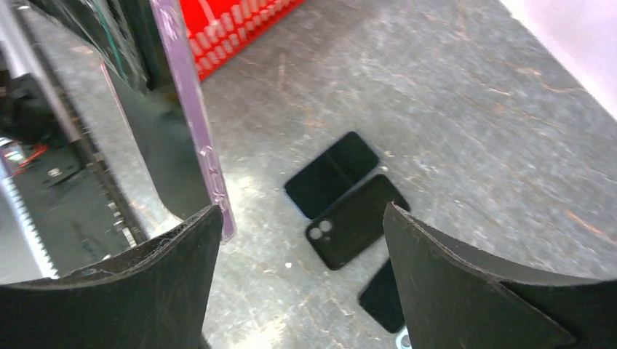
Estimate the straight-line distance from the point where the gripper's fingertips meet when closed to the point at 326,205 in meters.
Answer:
0.318

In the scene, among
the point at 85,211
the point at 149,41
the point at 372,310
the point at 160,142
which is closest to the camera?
the point at 149,41

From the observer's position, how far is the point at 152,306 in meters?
0.080

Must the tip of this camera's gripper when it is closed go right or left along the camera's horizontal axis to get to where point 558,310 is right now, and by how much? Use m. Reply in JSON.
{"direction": "right", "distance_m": 0.042}

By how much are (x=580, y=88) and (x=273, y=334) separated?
24.32 inches

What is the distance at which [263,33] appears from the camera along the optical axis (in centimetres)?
53.2

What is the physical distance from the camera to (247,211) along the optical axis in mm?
471

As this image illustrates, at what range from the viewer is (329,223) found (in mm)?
462

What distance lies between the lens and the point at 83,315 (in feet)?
0.183

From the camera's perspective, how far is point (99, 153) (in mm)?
494

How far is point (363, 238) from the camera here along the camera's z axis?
455 millimetres

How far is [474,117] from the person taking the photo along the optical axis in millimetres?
498

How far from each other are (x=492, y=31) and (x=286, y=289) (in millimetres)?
542

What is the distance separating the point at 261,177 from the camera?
1.580 feet

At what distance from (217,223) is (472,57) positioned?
0.543 meters

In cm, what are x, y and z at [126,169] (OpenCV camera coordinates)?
(-28.2, -0.8, 48.7)

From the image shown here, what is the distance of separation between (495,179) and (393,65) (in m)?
0.241

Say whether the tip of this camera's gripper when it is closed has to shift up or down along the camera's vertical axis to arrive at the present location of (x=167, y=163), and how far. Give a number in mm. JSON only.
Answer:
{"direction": "up", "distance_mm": 24}

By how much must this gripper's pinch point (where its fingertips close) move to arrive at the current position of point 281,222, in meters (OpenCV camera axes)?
(-0.036, 0.052, 0.317)

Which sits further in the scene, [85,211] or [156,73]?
[85,211]

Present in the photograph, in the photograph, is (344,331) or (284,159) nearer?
(344,331)

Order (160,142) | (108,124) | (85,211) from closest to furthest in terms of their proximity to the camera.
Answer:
(160,142)
(85,211)
(108,124)

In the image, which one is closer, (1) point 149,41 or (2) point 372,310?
(1) point 149,41

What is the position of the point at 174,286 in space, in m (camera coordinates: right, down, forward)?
(-0.040, 0.034, 0.094)

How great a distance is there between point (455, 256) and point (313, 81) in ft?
1.528

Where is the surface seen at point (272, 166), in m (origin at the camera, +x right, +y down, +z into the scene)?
(-0.054, -0.014, 0.485)
